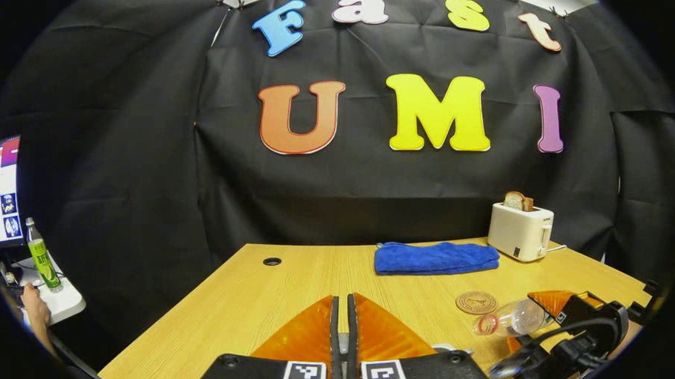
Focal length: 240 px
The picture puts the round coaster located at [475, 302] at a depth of 0.372m.
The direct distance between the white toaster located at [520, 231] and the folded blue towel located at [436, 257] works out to 0.259m.
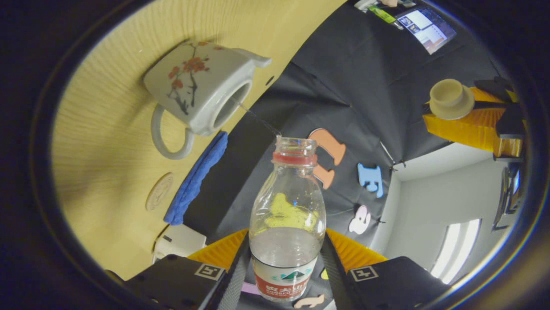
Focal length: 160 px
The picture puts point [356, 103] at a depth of 0.986m.
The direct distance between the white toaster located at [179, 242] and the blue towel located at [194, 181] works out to 0.266m.
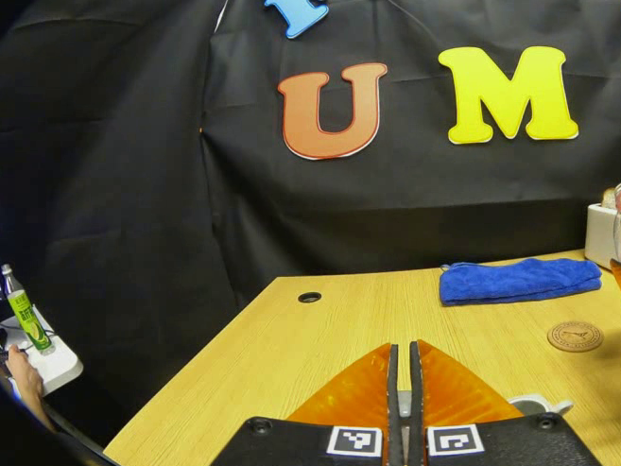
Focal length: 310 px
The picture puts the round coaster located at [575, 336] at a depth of 0.292m.
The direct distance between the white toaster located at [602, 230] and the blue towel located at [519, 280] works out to 0.267m.
